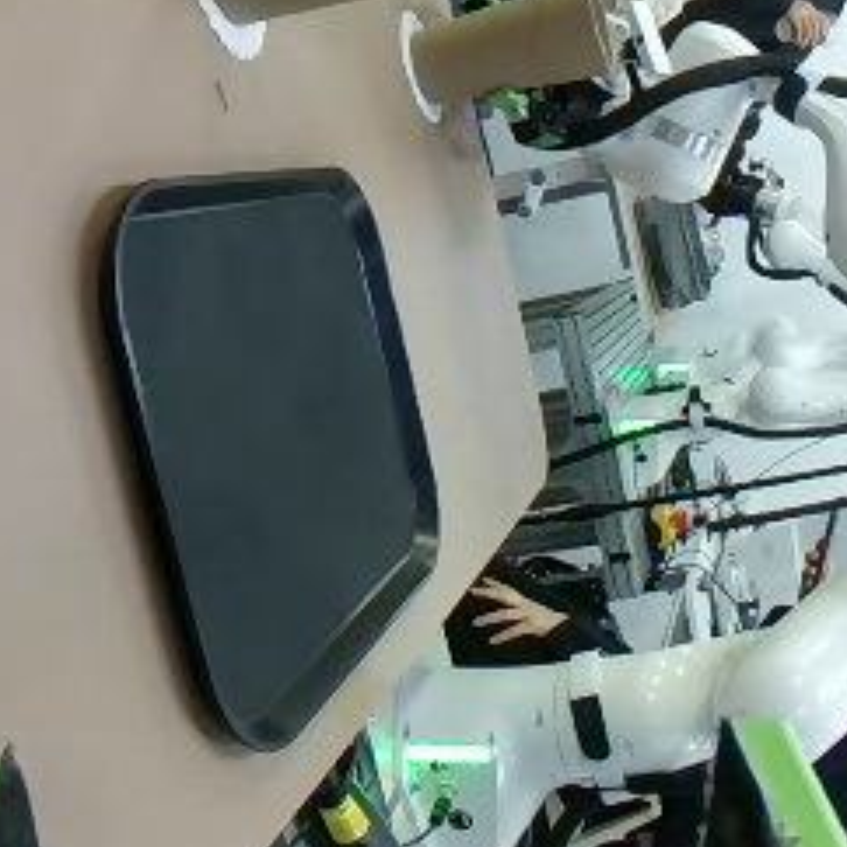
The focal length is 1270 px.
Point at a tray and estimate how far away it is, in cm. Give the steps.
Location: (274, 435)
Edges: (218, 177), (332, 693)
Apparent size = √((332 - 218)² + (693 - 177)²) = 528 px
Real size ≈ 26.6 cm
Depth = focal length · real size / apparent size = 1270 · 26.6 / 528 = 64.0 cm
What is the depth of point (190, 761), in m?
0.51
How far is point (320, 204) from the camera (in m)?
0.77
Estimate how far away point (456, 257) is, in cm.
104.8
